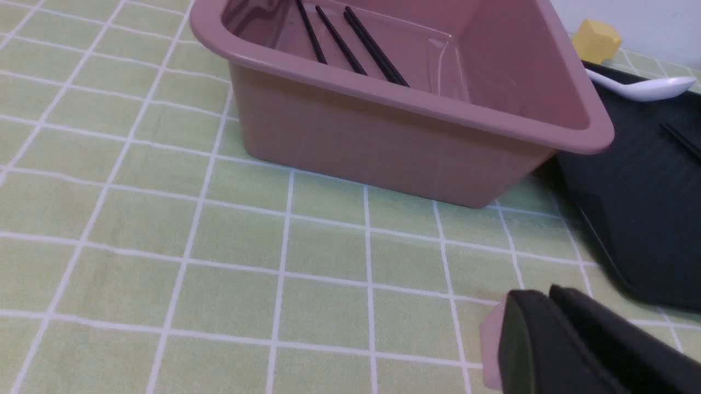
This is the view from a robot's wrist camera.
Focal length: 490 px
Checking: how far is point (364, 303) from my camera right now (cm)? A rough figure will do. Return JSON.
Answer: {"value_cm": 26}
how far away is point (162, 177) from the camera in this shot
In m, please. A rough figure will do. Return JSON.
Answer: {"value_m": 0.28}
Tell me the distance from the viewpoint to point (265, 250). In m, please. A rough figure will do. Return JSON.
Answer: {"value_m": 0.26}
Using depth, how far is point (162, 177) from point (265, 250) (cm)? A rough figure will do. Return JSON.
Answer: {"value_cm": 7}
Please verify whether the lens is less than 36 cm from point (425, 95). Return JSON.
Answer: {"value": true}
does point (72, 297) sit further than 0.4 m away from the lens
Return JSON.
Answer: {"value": false}
